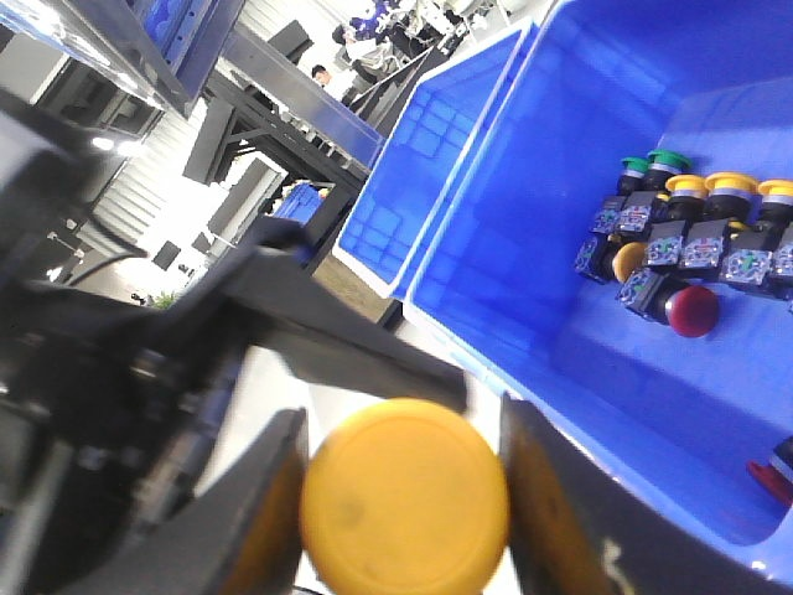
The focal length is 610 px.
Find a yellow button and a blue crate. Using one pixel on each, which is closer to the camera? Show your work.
Yellow button: pixel (405, 502), depth ~ 10.4 cm
Blue crate: pixel (400, 207), depth ~ 100.8 cm
Compare the depths: 10.4 < 100.8
Closer: yellow button
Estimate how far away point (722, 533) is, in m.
0.206
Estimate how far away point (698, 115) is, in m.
0.563
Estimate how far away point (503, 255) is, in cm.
58.7
